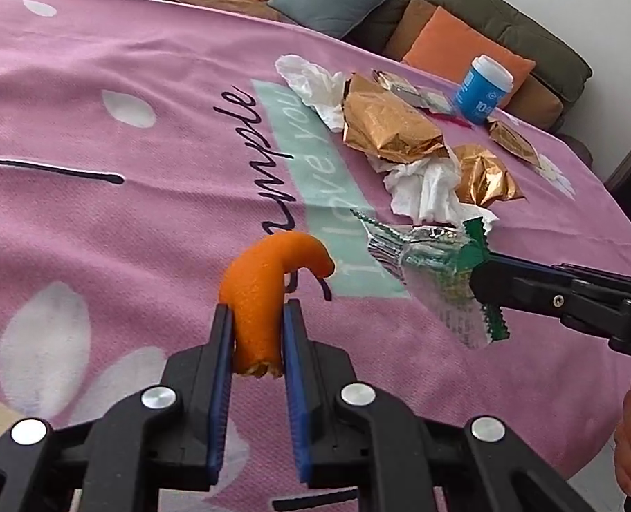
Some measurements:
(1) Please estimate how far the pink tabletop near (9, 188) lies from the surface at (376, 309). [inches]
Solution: 7.0 in
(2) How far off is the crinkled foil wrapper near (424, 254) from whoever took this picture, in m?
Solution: 0.166 m
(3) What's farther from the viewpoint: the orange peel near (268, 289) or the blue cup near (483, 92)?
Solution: the blue cup
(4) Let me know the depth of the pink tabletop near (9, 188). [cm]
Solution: 14.5 cm
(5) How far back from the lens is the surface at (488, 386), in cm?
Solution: 20.8 cm
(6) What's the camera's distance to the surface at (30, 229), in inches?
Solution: 5.5 in
